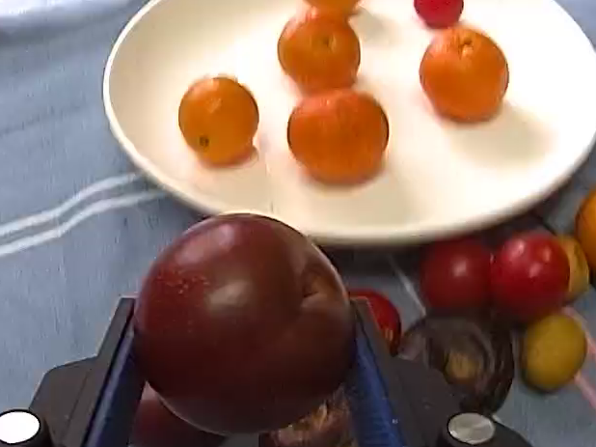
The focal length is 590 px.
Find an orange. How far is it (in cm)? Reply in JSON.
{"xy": [338, 133], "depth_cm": 24.2}
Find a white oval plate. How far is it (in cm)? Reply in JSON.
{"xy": [445, 181], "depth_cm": 25.6}
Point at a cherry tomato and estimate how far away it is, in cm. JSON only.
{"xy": [530, 268], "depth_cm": 18.3}
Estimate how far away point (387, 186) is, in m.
0.258
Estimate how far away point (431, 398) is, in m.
0.087
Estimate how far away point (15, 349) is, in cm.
22.8
